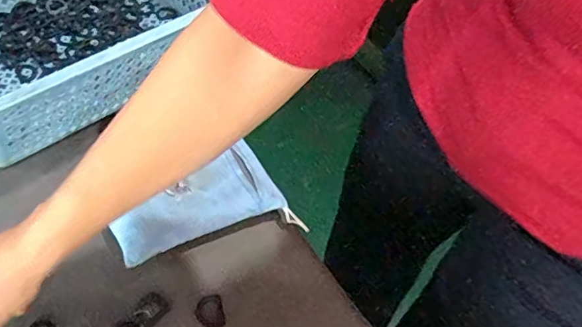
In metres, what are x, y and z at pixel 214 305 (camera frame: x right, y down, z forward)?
(-0.070, 0.123, 0.454)

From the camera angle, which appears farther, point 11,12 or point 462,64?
point 11,12

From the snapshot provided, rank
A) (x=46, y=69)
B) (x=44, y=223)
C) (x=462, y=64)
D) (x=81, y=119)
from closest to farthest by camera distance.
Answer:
(x=44, y=223) → (x=462, y=64) → (x=81, y=119) → (x=46, y=69)

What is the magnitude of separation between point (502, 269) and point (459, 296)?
46mm

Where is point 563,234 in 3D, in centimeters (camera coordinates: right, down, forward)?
(19.5, 5.0, 43.4)

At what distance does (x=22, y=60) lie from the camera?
1.864ft

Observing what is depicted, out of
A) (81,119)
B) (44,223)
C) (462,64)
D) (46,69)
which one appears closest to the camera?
(44,223)

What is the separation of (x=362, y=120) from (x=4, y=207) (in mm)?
394

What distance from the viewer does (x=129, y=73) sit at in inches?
20.19

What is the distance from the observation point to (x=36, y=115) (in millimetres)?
440

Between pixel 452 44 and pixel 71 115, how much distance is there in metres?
0.351

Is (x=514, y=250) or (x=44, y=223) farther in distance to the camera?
(x=514, y=250)

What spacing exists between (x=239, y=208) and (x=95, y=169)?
18.8 cm

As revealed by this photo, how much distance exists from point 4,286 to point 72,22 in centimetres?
41.3

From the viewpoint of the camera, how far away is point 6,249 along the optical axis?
0.327 metres

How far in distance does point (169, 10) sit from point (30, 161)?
30.0 centimetres

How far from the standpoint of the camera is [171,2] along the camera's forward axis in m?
0.690

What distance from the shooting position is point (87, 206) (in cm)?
33.4

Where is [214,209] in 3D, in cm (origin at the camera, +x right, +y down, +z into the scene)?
(-7.4, 4.2, 48.4)

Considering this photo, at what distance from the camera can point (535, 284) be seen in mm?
525

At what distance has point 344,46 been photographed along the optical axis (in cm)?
32.4

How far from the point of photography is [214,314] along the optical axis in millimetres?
450

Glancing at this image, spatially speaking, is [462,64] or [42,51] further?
[42,51]
